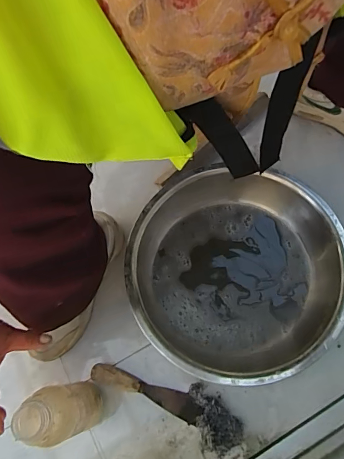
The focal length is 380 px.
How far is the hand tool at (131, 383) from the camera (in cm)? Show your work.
Opposite edges: (92, 366), (201, 414)
Physical size across the view: about 18.0 cm
Size in pixels = sqrt((201 - 92)^2 + (414 - 366)^2) = 119 px
Distance = focal length * physical size / size in pixels = 380 * 18.0 / 119 = 57.5 cm
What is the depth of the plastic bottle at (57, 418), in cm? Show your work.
Opposite edges: (12, 434), (101, 391)
Physical size across the view: about 12.8 cm
Size in pixels = sqrt((101 - 12)^2 + (434 - 391)^2) = 99 px
Distance = focal length * physical size / size in pixels = 380 * 12.8 / 99 = 49.1 cm
